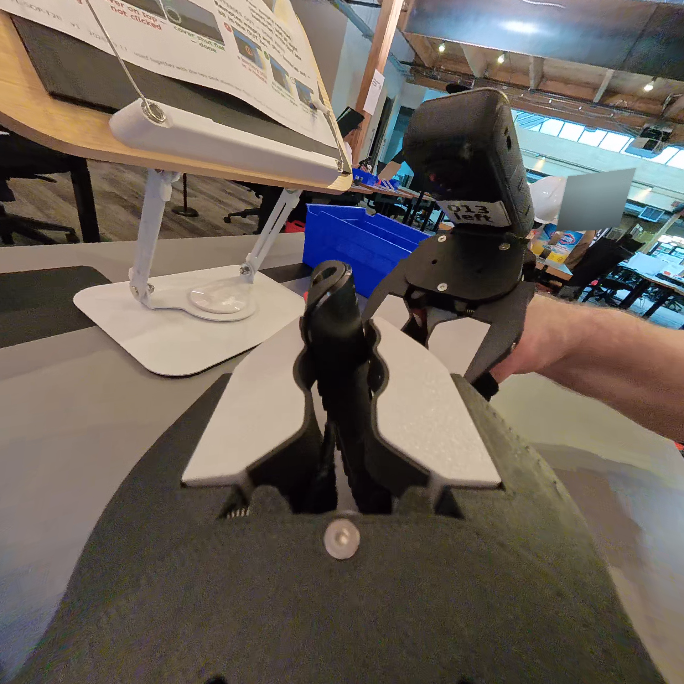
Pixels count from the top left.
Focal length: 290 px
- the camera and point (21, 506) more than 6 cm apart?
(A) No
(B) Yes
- B
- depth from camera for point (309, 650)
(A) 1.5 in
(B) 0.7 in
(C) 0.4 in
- A
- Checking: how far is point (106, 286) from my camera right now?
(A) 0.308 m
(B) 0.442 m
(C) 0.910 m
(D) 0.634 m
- A
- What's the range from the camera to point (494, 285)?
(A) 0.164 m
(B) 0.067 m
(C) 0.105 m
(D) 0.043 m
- A
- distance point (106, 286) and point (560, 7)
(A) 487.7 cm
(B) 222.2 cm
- A
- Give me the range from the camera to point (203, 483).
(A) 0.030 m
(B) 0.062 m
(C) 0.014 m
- B
